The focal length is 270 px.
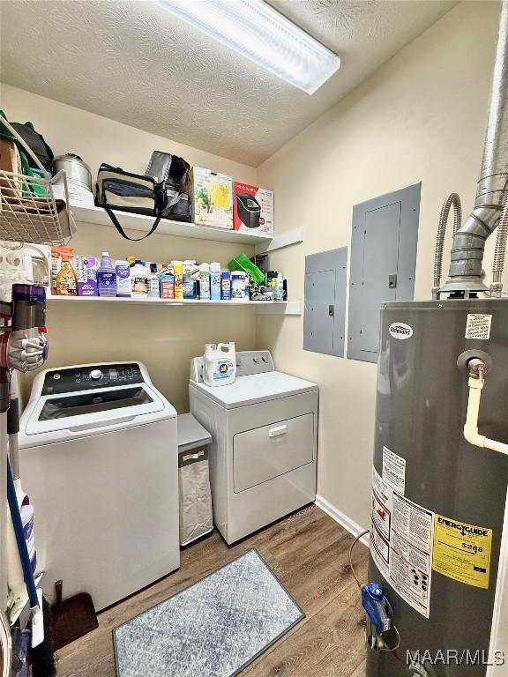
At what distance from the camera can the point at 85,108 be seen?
1.69 meters

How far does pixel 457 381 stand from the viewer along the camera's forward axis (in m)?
0.68

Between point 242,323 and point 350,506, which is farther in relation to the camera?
point 242,323

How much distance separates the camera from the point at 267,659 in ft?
3.63

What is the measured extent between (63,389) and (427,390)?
1.76 metres

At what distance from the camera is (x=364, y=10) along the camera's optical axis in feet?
3.75

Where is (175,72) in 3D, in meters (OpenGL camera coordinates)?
(-0.41, 1.40, -1.42)

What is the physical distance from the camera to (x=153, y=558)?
4.57ft

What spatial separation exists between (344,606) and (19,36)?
10.1ft

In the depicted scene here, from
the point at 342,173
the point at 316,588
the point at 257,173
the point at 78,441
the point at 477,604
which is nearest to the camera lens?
the point at 477,604

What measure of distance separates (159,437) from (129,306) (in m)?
1.03

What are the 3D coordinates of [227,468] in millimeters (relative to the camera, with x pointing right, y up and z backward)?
(-156, -754, -1569)

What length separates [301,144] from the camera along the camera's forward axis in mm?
1938

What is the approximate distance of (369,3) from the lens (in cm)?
112

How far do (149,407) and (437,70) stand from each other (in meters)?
2.07

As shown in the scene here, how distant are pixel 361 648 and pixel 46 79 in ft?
10.4

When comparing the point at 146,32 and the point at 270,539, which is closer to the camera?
the point at 146,32

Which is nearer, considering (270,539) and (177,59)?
(177,59)

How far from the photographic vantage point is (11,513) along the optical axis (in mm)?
732

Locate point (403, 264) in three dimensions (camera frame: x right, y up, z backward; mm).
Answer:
(761, 375, -1379)

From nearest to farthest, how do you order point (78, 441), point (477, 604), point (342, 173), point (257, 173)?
point (477, 604), point (78, 441), point (342, 173), point (257, 173)

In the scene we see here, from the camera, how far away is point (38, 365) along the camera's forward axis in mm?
573

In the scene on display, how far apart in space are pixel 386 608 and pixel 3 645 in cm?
99
